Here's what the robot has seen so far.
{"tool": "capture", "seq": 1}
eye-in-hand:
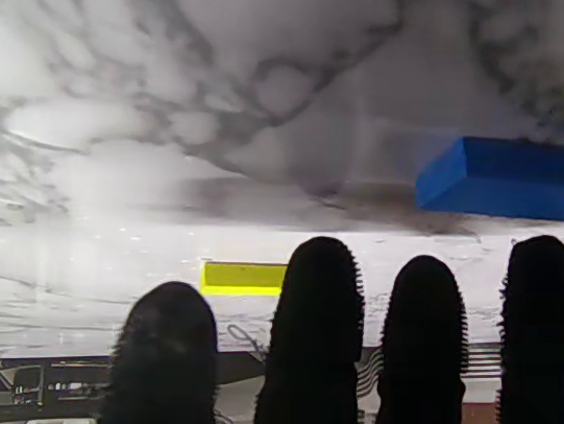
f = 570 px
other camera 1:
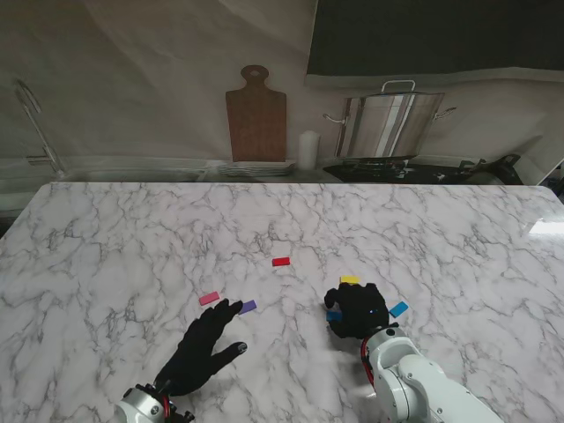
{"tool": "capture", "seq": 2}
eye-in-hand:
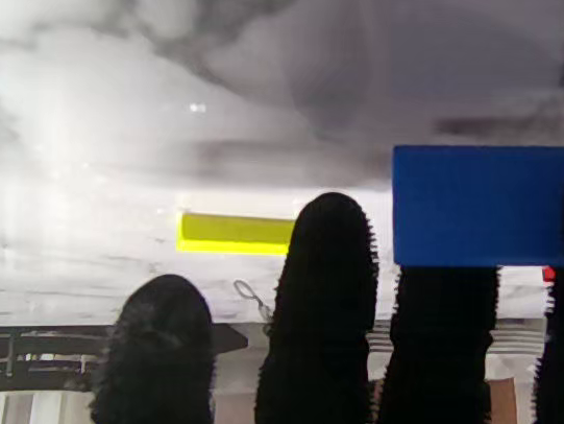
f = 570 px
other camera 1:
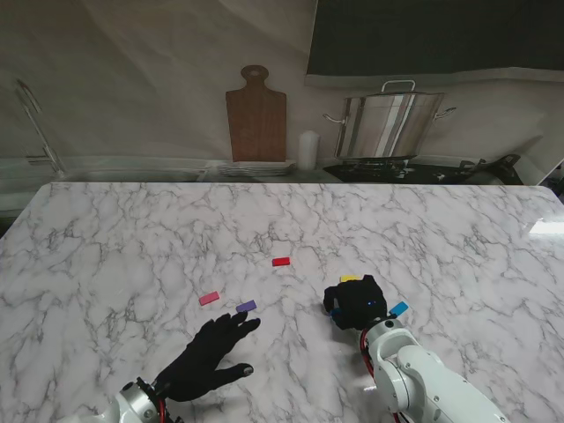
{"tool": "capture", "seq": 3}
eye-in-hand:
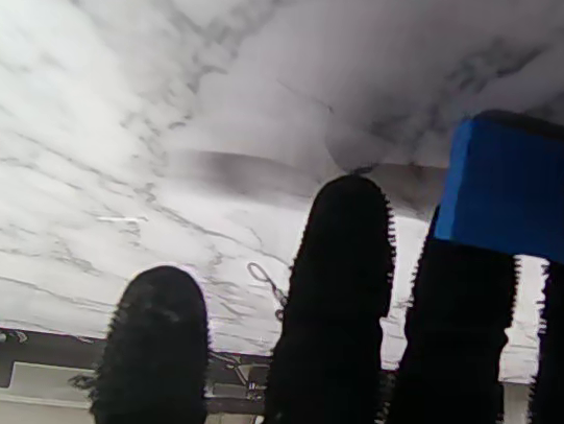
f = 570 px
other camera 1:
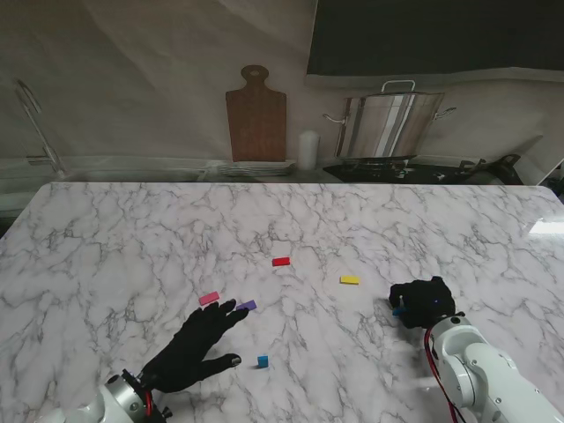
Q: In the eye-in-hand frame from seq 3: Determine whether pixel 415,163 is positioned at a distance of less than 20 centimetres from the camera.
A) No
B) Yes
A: B
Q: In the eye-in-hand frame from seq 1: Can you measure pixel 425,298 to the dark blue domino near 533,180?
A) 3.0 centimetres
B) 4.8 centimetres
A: A
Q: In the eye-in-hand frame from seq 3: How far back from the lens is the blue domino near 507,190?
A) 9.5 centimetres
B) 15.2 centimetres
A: A
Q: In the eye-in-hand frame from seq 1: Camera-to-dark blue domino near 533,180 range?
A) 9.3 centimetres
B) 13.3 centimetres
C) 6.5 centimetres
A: A
